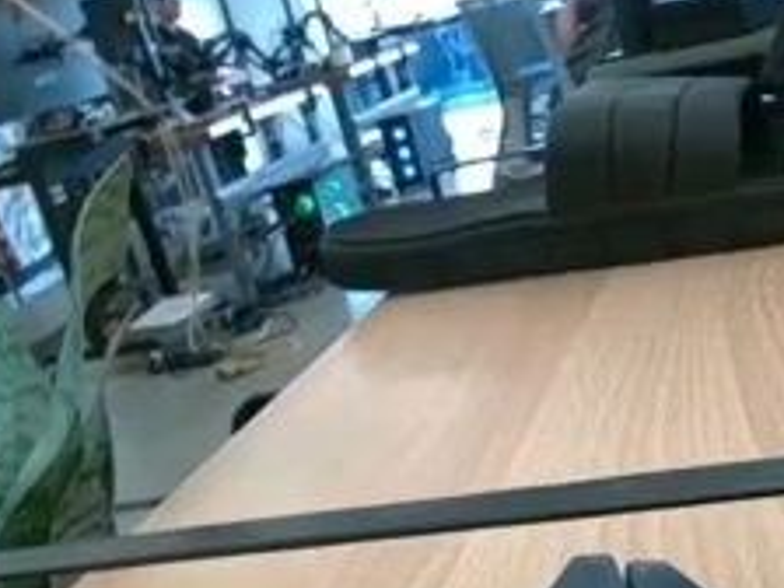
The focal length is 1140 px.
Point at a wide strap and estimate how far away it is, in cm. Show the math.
Pixel: (645, 131)
Endpoints: (551, 145), (740, 145)
Apparent span = 740 − 551 = 189 px
Physical span ≈ 7.1 cm
Depth = focal length × physical span ÷ apparent span = 1140 × 7.1 ÷ 189 = 42.8 cm
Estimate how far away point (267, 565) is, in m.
0.26
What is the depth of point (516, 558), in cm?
23.3
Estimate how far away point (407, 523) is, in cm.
24.2
